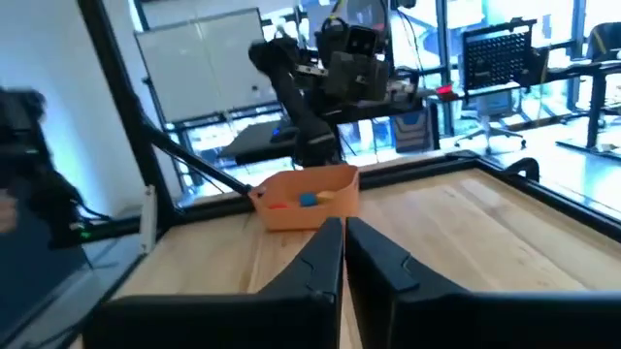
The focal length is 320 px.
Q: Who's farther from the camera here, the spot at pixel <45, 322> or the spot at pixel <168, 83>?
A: spot at pixel <168, 83>
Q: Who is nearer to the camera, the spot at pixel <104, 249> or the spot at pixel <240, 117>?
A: spot at pixel <104, 249>
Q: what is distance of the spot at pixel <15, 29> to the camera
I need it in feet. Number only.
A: 7.8
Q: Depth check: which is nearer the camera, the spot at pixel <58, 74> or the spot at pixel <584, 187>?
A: spot at pixel <584, 187>
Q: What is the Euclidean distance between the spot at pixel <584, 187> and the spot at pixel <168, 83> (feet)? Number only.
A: 12.1
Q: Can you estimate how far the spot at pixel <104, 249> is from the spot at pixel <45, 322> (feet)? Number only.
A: 2.7
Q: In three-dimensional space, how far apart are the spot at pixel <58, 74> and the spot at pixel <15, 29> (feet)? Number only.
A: 1.2
